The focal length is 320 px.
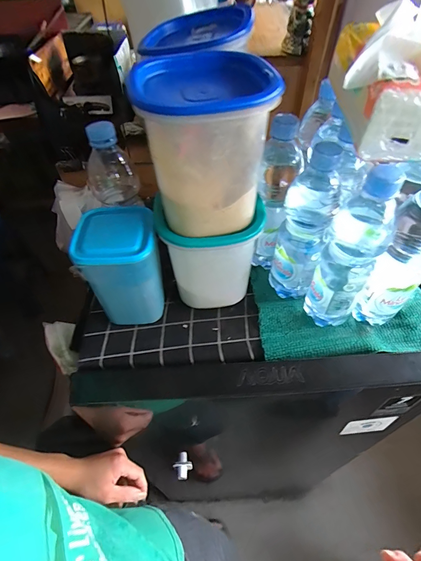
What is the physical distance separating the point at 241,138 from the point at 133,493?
57.4 centimetres

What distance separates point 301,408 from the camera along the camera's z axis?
49.59 inches

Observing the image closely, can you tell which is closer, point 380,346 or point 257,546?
point 380,346

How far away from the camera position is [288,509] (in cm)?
125.2

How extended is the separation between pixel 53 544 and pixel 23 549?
0.100ft

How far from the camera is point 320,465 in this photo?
117.1 centimetres

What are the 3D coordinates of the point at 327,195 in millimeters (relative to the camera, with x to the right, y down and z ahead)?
(137, -100, 378)

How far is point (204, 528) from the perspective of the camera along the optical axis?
2.114ft

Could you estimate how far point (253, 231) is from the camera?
38.2 centimetres

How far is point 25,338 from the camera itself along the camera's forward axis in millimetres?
1608

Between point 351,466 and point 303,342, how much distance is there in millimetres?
1101

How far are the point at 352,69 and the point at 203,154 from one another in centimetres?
15.8

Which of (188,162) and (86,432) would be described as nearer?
(188,162)

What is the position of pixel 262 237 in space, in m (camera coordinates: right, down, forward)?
(0.079, -0.066, 0.490)

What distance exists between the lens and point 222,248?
380mm

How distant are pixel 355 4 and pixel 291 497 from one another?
4.954 ft

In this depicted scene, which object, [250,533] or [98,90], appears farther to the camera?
[98,90]

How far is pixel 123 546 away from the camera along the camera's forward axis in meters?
0.326

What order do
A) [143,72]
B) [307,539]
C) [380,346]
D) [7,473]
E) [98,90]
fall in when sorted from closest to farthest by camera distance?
1. [7,473]
2. [143,72]
3. [380,346]
4. [307,539]
5. [98,90]

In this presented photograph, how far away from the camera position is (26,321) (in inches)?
64.24

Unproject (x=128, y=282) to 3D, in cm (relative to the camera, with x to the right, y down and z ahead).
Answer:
(-10.3, 0.2, 40.1)

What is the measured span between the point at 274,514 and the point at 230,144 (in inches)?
56.61

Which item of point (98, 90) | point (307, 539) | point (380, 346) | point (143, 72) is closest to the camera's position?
point (143, 72)
